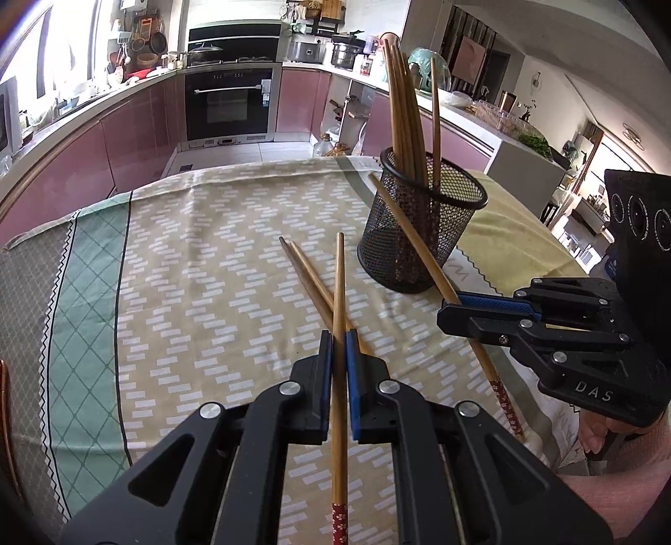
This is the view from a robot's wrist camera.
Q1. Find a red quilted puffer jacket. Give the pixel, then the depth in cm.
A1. I can't find the red quilted puffer jacket in this picture.

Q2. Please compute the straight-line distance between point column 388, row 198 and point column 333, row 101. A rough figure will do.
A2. 198 cm

